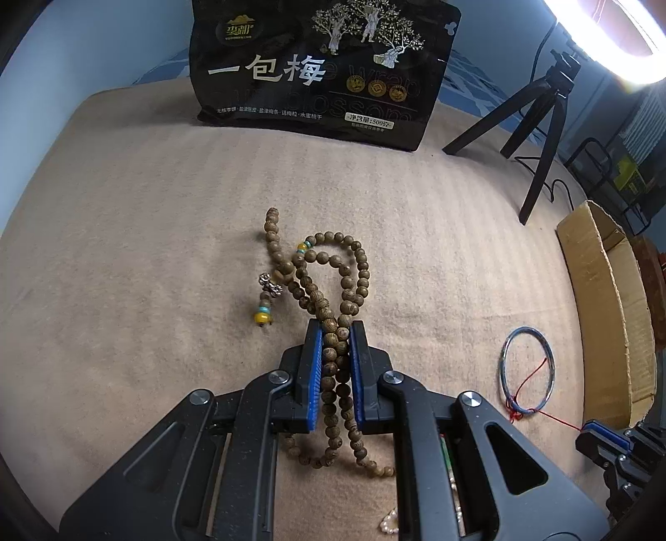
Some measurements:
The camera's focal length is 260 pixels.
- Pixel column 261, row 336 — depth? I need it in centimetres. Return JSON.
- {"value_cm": 13.4}
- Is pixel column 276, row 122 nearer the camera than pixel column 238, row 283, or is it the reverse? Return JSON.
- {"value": "pixel column 238, row 283"}
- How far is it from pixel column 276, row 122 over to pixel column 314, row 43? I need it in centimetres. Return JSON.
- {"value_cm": 8.9}
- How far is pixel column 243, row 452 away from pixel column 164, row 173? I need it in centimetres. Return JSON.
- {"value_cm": 21.8}
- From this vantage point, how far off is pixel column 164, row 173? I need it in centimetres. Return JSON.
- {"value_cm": 17.7}
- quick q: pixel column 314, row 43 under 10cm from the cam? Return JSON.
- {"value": false}
